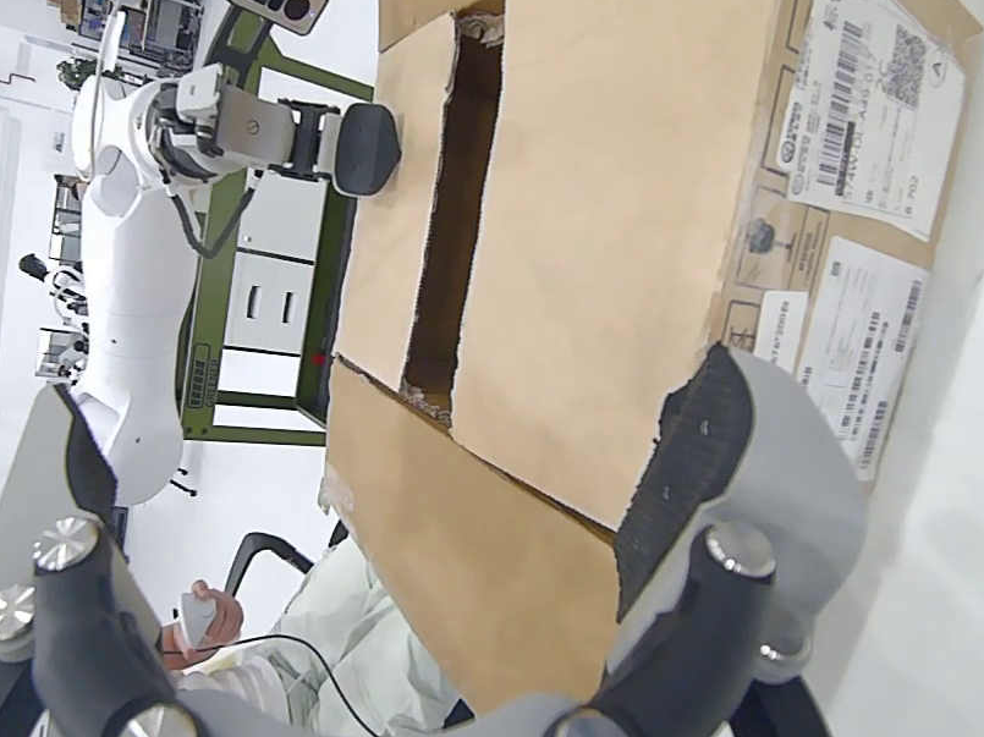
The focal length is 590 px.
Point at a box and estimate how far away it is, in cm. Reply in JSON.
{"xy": [708, 132], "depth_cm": 18.7}
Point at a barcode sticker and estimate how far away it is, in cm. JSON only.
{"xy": [877, 95], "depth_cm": 20.6}
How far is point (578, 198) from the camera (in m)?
0.24
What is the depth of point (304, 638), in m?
0.88
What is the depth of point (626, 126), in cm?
21.8
